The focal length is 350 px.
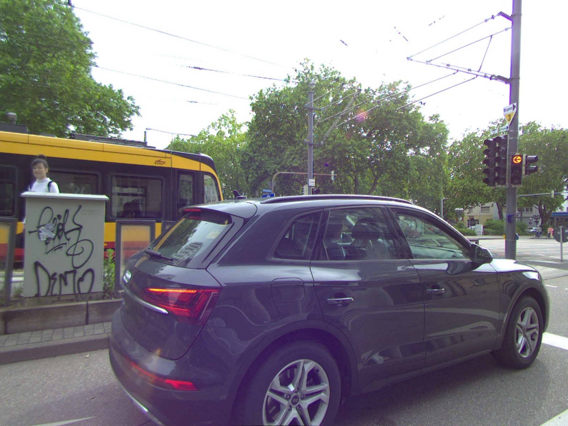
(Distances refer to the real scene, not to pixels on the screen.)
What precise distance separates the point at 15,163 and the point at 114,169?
2.22m

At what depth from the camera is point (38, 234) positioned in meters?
3.94

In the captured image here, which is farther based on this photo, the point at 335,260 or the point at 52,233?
the point at 52,233

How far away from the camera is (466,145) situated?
233 ft

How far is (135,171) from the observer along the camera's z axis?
32.6 ft

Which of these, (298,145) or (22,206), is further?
(298,145)

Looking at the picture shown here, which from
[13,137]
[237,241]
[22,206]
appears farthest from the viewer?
[13,137]

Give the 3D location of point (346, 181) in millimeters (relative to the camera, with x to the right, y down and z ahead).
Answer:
(9669, -4651, 54253)

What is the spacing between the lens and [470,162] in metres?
73.7

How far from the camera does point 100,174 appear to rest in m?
9.41

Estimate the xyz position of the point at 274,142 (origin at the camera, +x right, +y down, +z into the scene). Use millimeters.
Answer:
(-1306, -8981, 46713)

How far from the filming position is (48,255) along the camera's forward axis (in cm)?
398

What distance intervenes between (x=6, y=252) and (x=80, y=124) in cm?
3138

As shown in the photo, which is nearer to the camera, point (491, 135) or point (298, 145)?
point (491, 135)

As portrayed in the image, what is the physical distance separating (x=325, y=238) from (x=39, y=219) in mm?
3261

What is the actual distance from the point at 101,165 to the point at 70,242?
6067 millimetres

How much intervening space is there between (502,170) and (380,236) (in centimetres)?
893

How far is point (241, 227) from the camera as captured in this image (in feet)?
7.30

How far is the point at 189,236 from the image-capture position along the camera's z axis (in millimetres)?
3189

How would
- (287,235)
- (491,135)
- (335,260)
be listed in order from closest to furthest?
(287,235) → (335,260) → (491,135)

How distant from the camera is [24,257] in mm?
3867

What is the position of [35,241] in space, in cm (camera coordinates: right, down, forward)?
(-282, 31, 392)

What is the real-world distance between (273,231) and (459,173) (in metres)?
82.7
